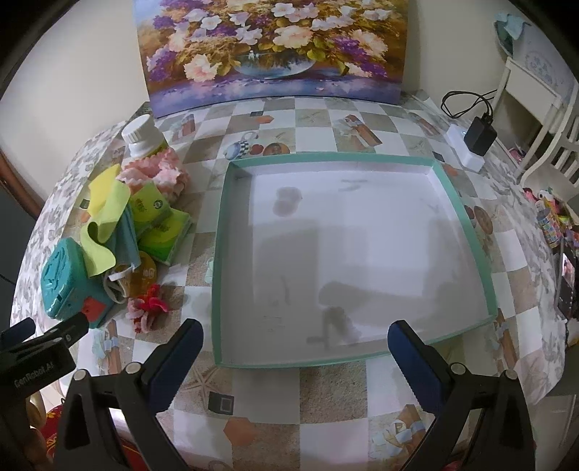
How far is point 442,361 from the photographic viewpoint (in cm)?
6.5

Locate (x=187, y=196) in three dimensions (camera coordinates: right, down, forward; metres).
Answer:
(-0.145, -0.081, 0.274)

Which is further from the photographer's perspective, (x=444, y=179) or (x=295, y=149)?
(x=295, y=149)

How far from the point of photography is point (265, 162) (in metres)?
0.261

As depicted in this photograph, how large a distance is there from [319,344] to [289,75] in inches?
19.03

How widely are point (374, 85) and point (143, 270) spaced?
536 mm

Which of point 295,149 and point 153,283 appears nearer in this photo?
point 153,283

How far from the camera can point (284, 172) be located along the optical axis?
27.6 centimetres

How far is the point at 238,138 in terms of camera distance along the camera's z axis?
1.059 ft

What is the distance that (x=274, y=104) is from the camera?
369mm

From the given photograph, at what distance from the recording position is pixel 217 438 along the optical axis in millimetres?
145

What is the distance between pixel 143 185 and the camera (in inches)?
8.63

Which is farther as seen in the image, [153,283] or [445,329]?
[153,283]

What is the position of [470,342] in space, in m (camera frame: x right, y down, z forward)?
(0.201, 0.099, 0.178)

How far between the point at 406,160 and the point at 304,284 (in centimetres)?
22.3

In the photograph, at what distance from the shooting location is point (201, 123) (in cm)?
35.8

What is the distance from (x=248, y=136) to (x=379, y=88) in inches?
12.42

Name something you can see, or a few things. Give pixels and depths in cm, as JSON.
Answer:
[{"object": "shallow tray", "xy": [220, 253], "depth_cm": 21.1}]
